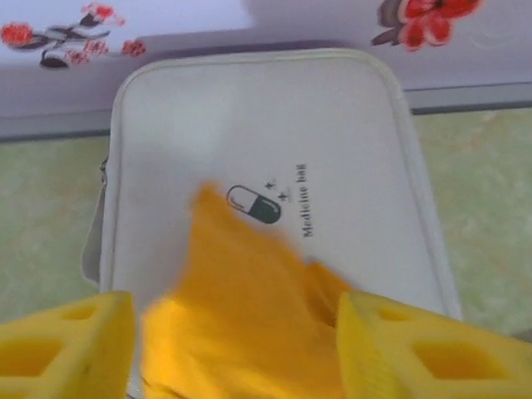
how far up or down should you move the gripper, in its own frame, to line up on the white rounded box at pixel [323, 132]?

0.09 meters down

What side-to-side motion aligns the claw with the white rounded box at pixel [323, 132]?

0.06 meters right

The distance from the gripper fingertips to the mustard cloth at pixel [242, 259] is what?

0.19 meters

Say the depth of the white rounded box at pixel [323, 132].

0.34 meters

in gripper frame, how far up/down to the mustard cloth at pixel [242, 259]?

0.13 meters down

